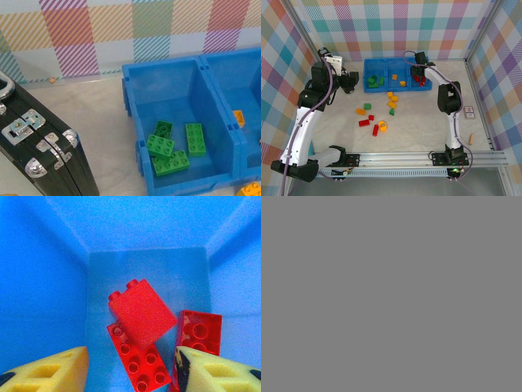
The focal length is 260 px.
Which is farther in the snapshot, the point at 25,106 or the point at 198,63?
the point at 198,63

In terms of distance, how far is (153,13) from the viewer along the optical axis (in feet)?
1.839

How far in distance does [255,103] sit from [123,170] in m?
0.327

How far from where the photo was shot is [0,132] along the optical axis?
29.2 centimetres

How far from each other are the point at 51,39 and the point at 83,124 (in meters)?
0.192

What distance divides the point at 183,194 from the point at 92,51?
371mm

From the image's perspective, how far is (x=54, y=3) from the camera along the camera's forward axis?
51.8 cm

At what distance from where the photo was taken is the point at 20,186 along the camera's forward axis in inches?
18.71

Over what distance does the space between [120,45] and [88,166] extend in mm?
338

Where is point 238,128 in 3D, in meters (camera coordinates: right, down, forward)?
(0.172, 0.048, 0.406)

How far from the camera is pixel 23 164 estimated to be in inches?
10.74

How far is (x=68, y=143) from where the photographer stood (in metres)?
0.286

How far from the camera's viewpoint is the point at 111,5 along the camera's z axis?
53.4 centimetres

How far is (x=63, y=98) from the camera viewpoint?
0.601 metres

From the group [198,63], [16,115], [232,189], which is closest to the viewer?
[16,115]

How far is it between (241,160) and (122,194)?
0.687 ft

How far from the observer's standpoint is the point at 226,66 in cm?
53.3

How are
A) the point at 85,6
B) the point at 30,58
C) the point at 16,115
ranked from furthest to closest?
the point at 30,58, the point at 85,6, the point at 16,115

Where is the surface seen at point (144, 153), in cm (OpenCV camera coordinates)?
(2.0, 8.2, 38.5)

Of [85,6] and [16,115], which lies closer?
[16,115]

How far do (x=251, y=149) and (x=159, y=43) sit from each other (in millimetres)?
312

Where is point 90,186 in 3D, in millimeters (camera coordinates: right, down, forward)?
(-58, 129, 383)
